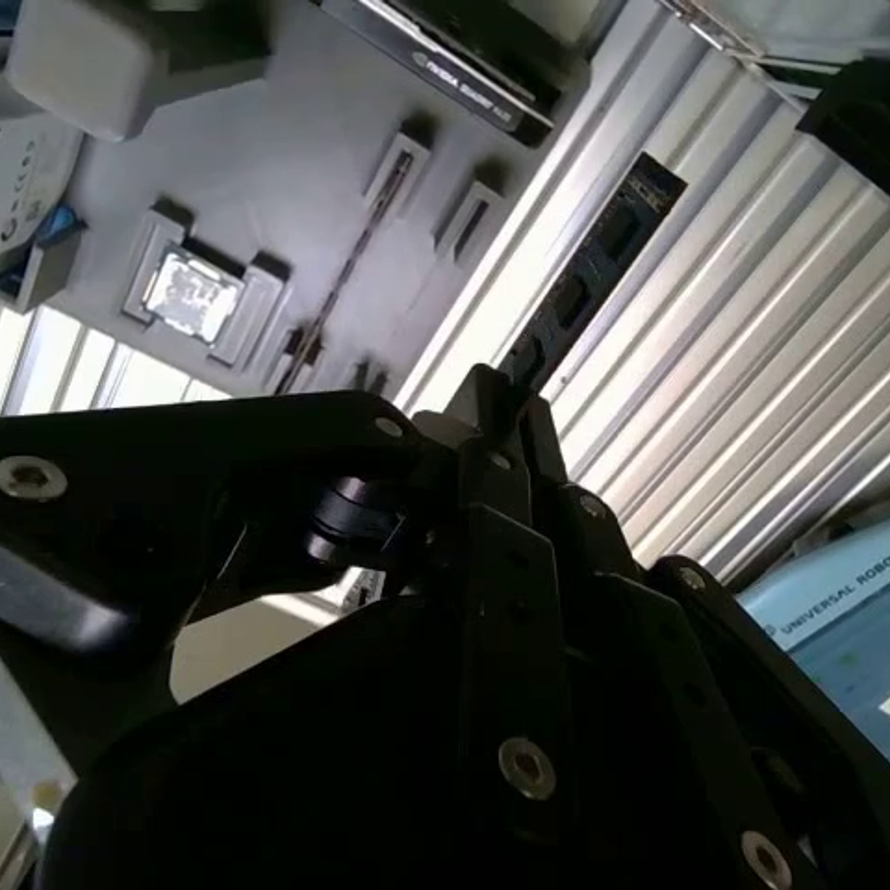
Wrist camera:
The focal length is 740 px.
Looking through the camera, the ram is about 14.1 cm away.
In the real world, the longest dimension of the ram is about 5.0 cm.
